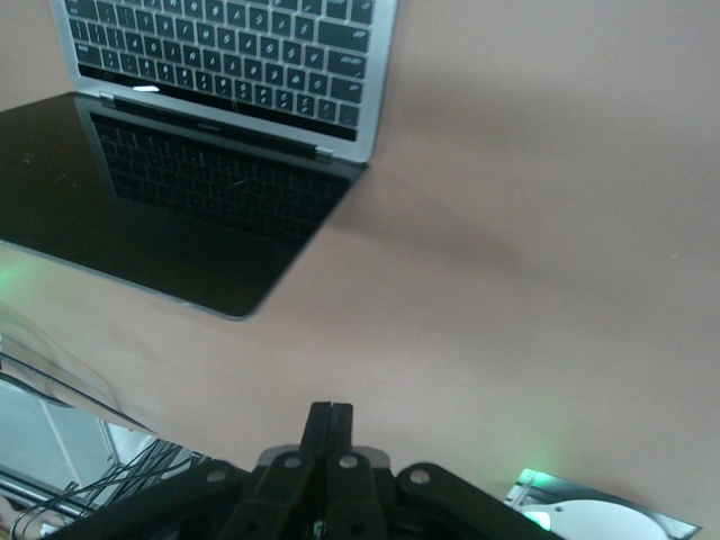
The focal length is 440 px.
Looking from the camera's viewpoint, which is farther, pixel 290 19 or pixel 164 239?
pixel 290 19

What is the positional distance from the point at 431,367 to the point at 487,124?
0.864 ft

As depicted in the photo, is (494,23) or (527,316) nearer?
(494,23)

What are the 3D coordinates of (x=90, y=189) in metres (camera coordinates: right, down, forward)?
(-0.182, -0.055, 0.288)

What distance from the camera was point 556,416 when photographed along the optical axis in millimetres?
464

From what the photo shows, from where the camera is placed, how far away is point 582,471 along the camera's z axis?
0.50m

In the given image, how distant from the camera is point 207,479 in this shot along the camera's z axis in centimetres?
10.6

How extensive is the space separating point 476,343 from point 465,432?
0.461ft

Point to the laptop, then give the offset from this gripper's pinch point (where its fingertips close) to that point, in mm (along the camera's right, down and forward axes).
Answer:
(225, 51), offset (-100, -239, 186)

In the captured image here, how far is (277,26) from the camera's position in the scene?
0.33m

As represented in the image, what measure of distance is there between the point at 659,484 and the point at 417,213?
0.41 meters

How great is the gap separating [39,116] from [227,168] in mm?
181

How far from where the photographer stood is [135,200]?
28.4 cm

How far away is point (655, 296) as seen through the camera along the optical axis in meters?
0.36

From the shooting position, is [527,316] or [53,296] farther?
[53,296]

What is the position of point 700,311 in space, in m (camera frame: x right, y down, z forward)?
(0.282, 0.033, 0.360)

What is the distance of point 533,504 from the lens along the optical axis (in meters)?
0.54

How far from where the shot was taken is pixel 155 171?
1.040ft
